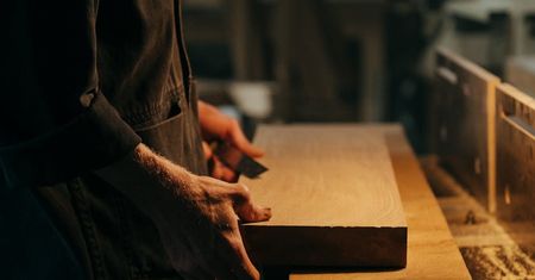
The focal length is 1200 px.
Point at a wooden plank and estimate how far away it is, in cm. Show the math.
Position in the image: (327, 199)
Edges: (255, 142), (406, 250)
Span in the image = √((406 − 255)² + (250 − 142)²) = 186 px
Physical span ≈ 27.0 cm
Distance = focal length × physical span ÷ span in the image = 1200 × 27.0 ÷ 186 = 174.2 cm
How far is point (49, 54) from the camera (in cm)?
153.3
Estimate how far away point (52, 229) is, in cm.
168.1
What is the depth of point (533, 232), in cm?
177.1
